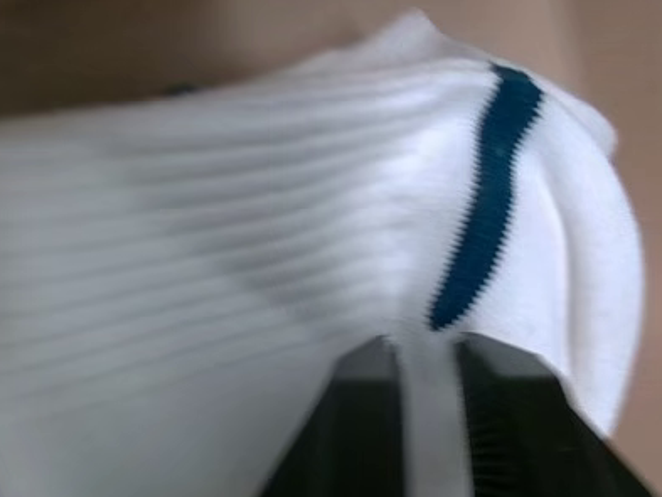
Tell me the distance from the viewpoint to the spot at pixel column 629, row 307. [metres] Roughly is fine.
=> 0.13 metres
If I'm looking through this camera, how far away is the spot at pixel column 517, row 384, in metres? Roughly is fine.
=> 0.08 metres
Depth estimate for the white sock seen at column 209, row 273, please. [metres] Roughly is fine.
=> 0.09 metres
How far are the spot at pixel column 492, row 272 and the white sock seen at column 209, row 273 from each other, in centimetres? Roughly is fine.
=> 5 centimetres
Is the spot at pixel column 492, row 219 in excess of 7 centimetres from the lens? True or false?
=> true
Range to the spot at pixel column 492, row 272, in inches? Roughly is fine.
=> 4 inches
